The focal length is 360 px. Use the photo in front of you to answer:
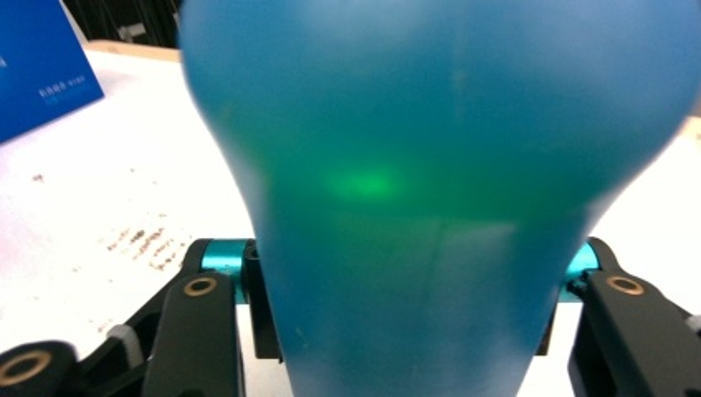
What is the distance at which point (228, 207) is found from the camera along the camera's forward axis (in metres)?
0.254

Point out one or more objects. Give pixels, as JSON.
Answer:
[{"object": "blue bottle", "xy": [430, 191]}]

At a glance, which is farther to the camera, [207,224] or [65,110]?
[65,110]

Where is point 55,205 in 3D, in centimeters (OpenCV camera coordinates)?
(-21.6, 0.5, 26.1)

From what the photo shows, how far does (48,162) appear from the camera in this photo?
0.308m

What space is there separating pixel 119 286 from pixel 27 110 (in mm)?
270

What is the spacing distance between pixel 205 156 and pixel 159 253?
0.111 m

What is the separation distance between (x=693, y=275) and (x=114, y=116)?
0.488 m

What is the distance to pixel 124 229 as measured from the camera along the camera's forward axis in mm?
240

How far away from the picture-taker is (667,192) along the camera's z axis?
0.253m

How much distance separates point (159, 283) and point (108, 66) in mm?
428

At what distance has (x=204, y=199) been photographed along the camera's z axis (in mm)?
262

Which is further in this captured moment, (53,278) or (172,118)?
(172,118)

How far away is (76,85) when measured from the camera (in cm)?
38.0

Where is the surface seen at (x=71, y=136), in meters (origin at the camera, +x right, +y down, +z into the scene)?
(-0.267, -0.061, 0.343)

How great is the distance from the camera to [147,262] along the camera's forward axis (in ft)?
0.711

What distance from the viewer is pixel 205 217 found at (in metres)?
0.246
